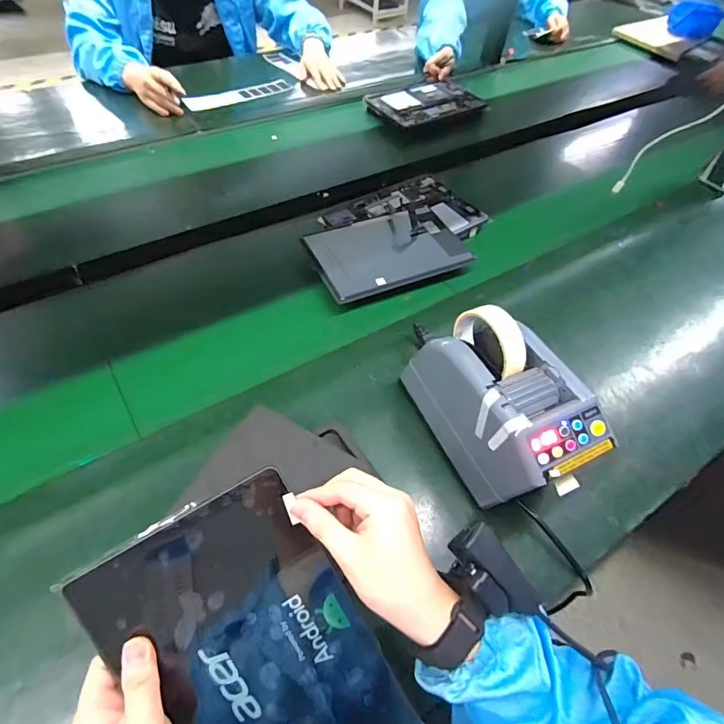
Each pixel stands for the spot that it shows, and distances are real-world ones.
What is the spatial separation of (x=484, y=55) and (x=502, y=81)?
87 mm

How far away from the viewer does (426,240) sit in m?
0.725

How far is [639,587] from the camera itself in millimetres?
1156

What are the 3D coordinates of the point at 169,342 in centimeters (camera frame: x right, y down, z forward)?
(-28.3, -2.7, 62.2)

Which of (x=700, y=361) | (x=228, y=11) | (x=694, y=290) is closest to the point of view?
(x=700, y=361)

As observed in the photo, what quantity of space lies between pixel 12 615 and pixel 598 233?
995mm

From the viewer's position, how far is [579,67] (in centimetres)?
128.9

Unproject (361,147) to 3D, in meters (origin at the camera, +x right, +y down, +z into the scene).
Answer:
(-0.003, -0.518, 1.066)

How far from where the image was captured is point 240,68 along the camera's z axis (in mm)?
1285

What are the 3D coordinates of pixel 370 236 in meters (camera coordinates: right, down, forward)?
(0.013, -0.206, 0.724)

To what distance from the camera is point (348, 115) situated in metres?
1.039

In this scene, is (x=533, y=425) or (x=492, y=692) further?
(x=533, y=425)

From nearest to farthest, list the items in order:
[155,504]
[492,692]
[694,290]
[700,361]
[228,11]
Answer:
[492,692], [155,504], [700,361], [694,290], [228,11]

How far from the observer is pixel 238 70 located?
1.289m

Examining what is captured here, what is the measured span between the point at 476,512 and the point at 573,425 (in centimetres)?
15.2

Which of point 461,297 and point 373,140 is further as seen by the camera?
point 373,140

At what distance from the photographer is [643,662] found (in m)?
1.022

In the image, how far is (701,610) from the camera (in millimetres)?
1106

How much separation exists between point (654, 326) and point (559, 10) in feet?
4.596

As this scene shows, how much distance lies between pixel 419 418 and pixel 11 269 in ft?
3.329

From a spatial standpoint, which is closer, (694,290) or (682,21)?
(694,290)

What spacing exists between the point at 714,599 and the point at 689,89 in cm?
148.1

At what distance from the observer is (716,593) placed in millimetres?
1095
